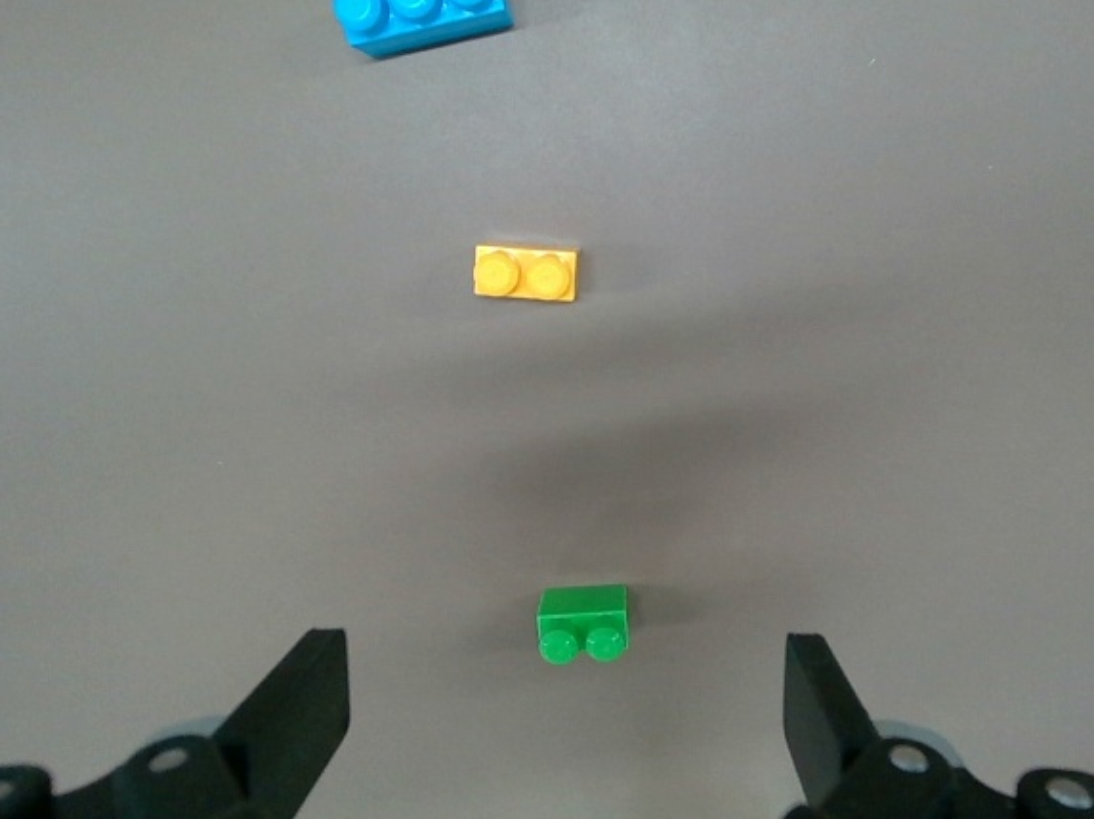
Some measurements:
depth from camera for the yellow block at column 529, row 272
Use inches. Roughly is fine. The distance between the lens and the yellow block at column 529, row 272 is 18 inches.
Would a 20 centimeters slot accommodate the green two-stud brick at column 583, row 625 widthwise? Yes
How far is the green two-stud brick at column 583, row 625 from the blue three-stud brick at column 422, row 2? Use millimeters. distance from the green two-stud brick at column 583, row 625 to the blue three-stud brick at column 422, row 2 is roughly 405 millimeters
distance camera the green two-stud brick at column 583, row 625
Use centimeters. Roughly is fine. In this image, the depth of the green two-stud brick at column 583, row 625 is roughly 51 centimeters.
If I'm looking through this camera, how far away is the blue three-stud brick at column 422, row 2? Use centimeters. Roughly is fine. The camera is separated from the blue three-stud brick at column 422, row 2 by 41 centimeters.
